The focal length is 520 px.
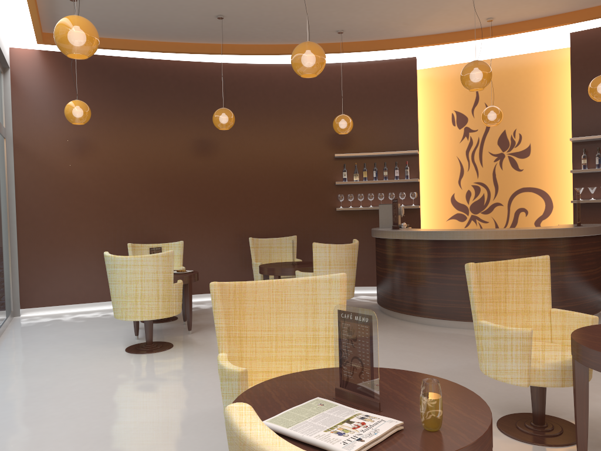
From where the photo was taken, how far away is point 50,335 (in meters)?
6.10

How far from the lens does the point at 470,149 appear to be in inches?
346

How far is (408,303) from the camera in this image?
20.4ft

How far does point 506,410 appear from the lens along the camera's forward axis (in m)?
3.43

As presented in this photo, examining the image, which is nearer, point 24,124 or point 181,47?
point 24,124

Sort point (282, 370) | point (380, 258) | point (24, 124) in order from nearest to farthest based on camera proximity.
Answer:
point (282, 370) → point (380, 258) → point (24, 124)

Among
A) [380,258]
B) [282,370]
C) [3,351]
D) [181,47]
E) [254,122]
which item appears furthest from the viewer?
[254,122]

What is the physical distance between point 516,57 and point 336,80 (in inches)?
115

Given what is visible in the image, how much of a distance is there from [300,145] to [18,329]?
4864 millimetres

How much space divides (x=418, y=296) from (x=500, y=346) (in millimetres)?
3184

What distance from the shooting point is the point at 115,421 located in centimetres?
344

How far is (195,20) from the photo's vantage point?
23.1 ft

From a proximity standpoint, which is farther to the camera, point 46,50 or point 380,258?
point 46,50

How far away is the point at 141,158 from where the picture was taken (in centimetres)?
801

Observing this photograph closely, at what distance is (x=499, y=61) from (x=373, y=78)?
2.09 metres

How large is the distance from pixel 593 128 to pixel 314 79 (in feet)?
13.8

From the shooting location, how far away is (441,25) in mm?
7537

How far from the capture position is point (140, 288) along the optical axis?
5.00m

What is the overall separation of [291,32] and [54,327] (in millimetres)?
5196

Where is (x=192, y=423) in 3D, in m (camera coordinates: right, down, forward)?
(-0.70, 1.28, 3.37)

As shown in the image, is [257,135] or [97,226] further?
[257,135]

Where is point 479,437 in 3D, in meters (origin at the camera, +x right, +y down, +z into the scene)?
(0.52, 0.61, 1.50)

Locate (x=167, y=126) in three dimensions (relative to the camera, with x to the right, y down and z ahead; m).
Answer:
(-2.08, -1.55, 8.14)
